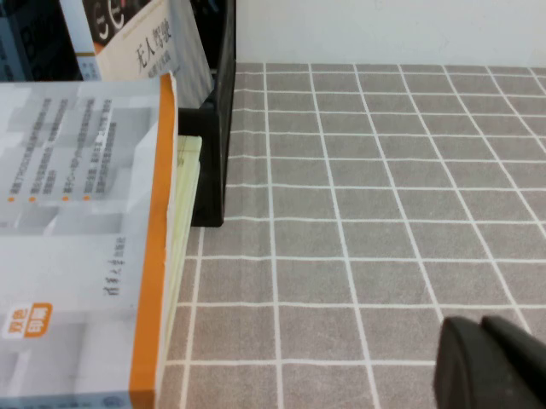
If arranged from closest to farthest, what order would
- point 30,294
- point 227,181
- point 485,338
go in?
1. point 485,338
2. point 30,294
3. point 227,181

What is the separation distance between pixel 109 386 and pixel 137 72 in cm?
22.1

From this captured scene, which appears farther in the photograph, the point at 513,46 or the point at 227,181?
the point at 513,46

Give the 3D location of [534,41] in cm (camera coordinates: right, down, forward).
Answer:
(28.7, -19.1, 56.9)

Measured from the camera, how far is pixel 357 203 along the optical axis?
0.389 m

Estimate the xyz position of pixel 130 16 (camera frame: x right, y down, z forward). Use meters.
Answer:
(-0.088, -0.125, 0.327)

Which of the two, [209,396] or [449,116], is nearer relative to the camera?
[209,396]

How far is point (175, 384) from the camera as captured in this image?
0.268m

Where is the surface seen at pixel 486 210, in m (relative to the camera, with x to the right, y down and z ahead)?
(0.161, -0.004, 0.390)

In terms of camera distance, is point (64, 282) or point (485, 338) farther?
point (64, 282)

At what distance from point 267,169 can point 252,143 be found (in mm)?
39

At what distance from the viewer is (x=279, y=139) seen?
451mm

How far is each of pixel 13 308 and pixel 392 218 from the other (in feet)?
0.872

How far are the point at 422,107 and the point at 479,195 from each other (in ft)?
0.448

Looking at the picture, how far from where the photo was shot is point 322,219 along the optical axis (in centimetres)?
37.3

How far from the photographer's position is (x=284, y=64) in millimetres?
563

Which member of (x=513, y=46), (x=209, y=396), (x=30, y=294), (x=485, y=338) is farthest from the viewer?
(x=513, y=46)

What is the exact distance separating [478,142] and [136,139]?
326 millimetres

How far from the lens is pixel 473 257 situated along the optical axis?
0.351 metres

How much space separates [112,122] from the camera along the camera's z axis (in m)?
0.260

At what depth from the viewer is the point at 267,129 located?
462mm

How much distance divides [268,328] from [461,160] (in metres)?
0.242

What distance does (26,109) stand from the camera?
26.3 cm
